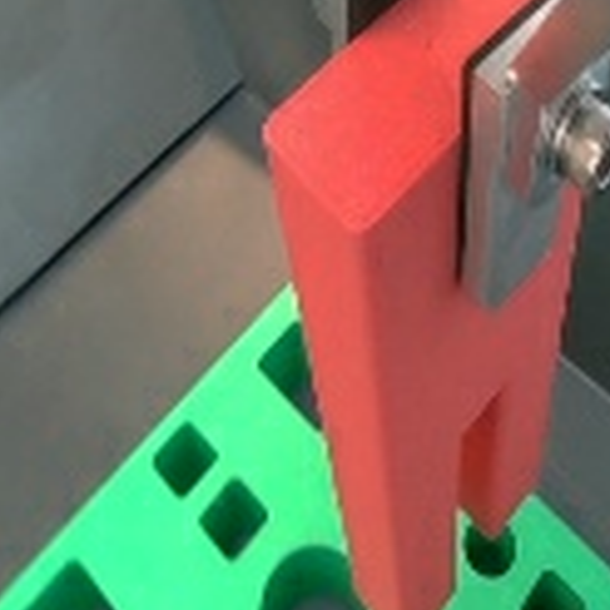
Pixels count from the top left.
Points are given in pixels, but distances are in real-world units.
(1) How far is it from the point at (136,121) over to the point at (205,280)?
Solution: approx. 11.0 centimeters
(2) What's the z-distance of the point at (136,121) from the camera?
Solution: approx. 58.2 centimeters
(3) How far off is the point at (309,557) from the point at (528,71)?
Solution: approx. 31.0 centimeters
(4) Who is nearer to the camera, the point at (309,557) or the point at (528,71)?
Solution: the point at (528,71)
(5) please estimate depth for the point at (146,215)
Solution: approx. 57.1 centimeters
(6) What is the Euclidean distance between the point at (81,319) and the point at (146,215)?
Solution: approx. 7.5 centimeters
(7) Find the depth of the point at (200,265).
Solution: approx. 54.6 centimeters
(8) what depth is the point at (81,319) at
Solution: approx. 53.3 centimeters
